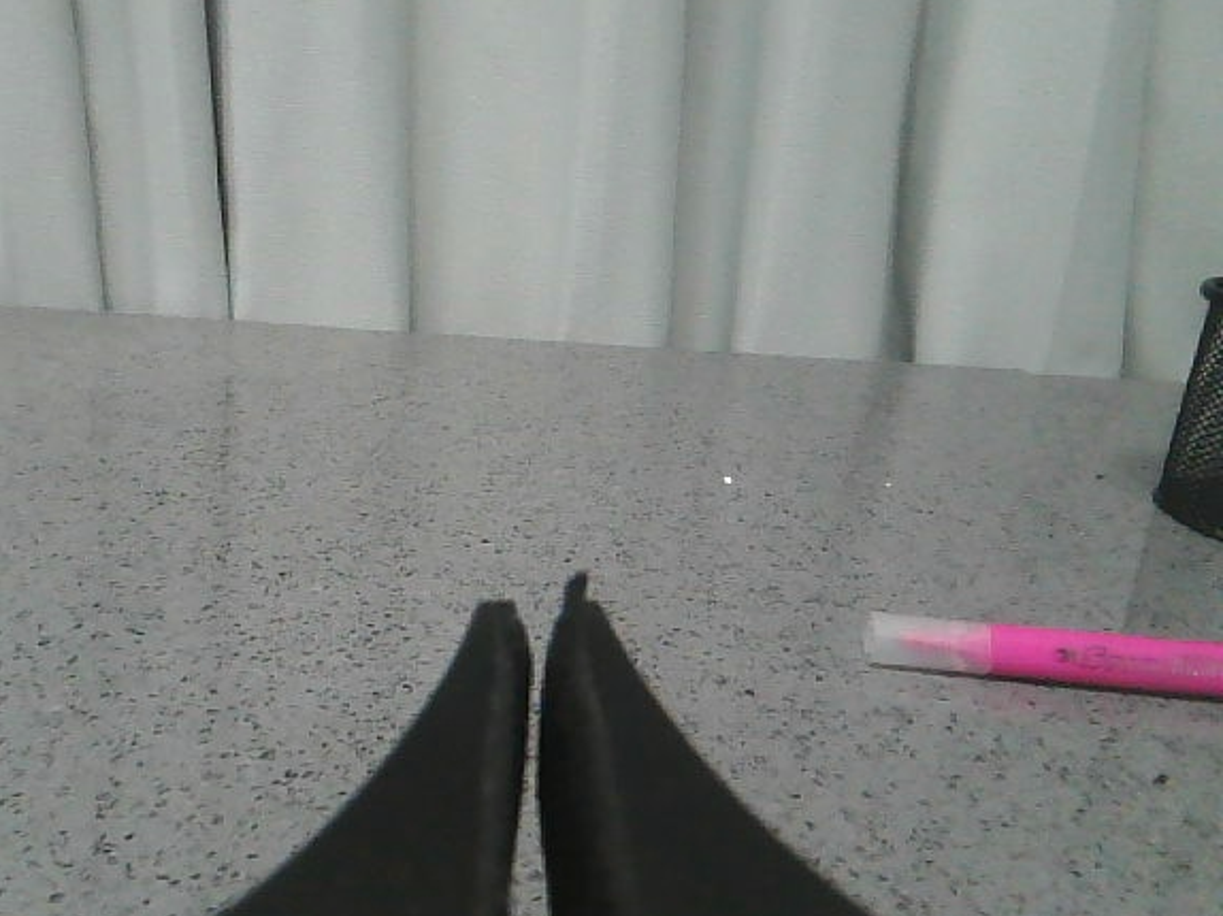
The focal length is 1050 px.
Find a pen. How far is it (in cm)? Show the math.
Position in the image: (898, 642)
Edge pixels: (1042, 679), (1047, 626)
Size in the image = √((1047 - 1042)² + (679 - 626)²) = 53 px
Physical size ≈ 1.6 cm
Depth = focal length · physical size / size in the image = 1050 · 1.6 / 53 = 31.7 cm
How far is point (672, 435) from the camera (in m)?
0.50
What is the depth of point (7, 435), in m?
0.44
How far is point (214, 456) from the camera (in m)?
0.43
